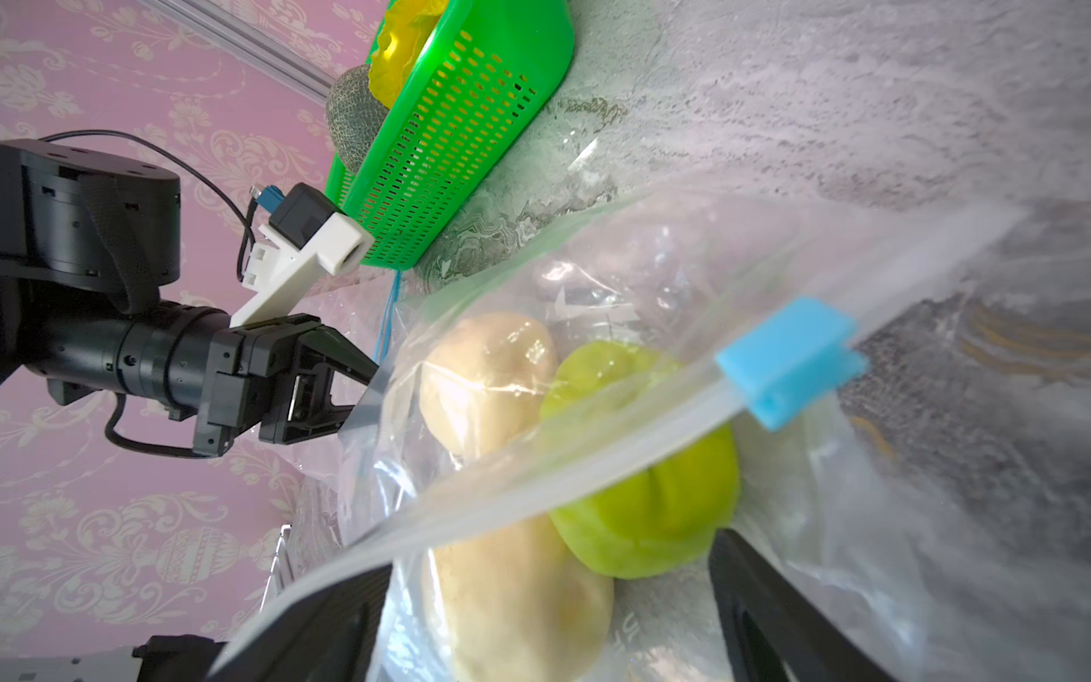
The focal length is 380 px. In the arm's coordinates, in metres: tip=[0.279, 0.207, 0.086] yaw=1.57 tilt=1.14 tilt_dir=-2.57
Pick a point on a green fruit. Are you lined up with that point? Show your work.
Green fruit: pixel (643, 501)
Going straight down, the gripper lands at: (618, 548)
Error right in the image ≈ 0.008 m
Error up in the image ≈ 0.012 m
Image right, in the arm's axes = (cos(yaw), sin(yaw)) = (cos(1.57), sin(1.57)) = (0.001, 1.000)
Image up, in the arm's axes = (-sin(yaw), cos(yaw)) = (-1.000, 0.001)
Move = error right * image right + error up * image up = 0.008 * (0.001, 1.000) + 0.012 * (-1.000, 0.001) = (-0.012, 0.008) m
Target = tip + move = (0.279, 0.207) + (-0.012, 0.008) = (0.267, 0.215) m
Length of the move = sqrt((-0.012)^2 + 0.008^2) = 0.014 m
Lined up (within 0.02 m)? 0.014 < 0.02, so yes
